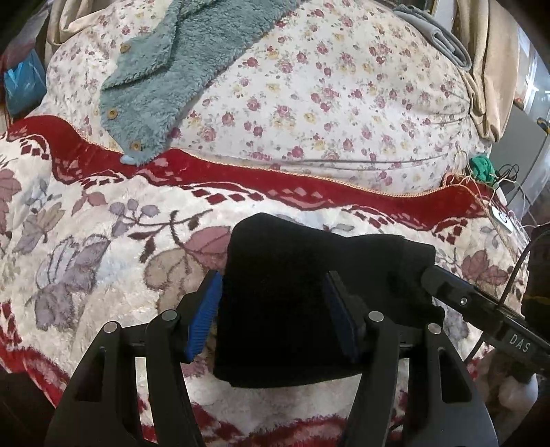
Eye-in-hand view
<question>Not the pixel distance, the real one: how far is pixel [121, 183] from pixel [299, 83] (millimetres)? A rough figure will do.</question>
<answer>408</answer>
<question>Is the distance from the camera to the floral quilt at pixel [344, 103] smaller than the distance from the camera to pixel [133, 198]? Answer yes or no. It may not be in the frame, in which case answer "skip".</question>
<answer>No</answer>
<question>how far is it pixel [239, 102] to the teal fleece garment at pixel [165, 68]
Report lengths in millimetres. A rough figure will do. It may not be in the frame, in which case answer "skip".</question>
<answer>193</answer>
